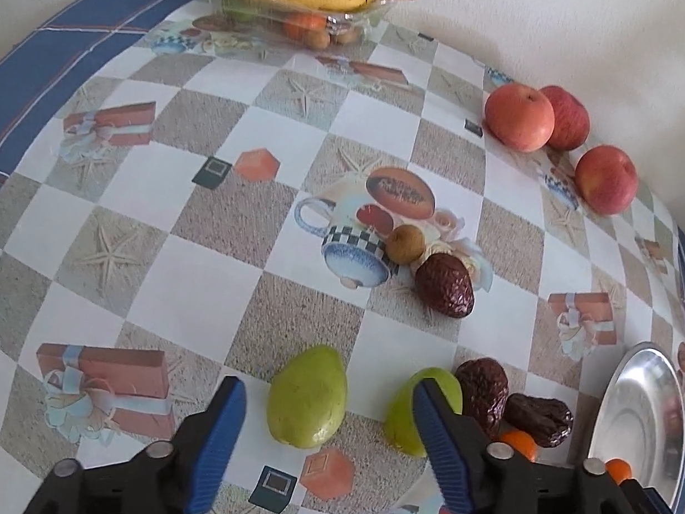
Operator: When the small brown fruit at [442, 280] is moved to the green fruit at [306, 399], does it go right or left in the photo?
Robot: Left.
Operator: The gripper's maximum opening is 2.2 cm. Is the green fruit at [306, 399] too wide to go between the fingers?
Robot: Yes.
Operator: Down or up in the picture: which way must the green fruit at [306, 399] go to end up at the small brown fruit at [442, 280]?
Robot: Up.
